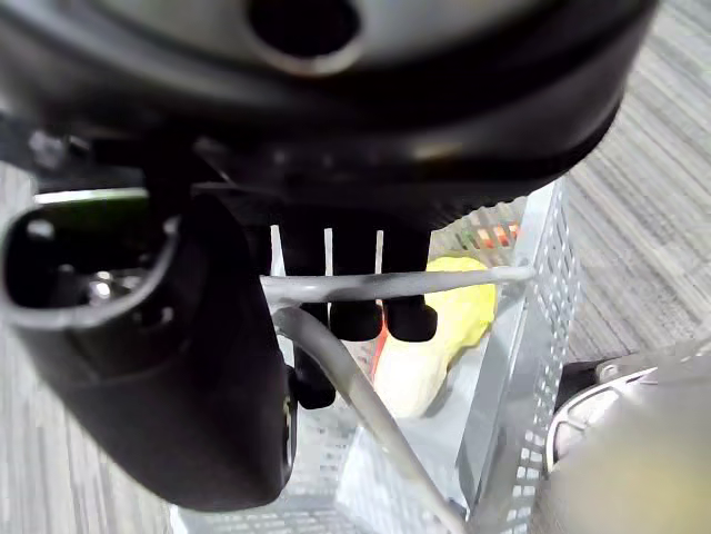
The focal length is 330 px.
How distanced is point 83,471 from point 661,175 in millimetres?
1438

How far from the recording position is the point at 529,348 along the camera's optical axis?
202mm

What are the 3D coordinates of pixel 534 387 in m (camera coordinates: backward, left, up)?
(-0.221, -0.114, -0.076)

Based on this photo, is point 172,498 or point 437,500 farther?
point 437,500

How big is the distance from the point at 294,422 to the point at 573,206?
0.684m

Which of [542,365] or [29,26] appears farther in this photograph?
[542,365]

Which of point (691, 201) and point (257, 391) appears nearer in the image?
point (257, 391)

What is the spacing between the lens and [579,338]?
0.566m

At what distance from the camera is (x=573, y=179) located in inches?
24.74

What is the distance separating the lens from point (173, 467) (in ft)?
0.184

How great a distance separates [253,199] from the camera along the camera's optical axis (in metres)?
0.068

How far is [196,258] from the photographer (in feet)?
0.159

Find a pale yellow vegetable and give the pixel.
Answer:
(444, 323)

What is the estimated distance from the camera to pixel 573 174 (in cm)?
63.1

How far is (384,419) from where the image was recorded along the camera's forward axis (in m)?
0.119

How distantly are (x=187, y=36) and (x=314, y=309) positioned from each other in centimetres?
8.1

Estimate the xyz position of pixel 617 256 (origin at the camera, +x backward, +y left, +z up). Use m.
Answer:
(-0.571, -0.435, 0.026)
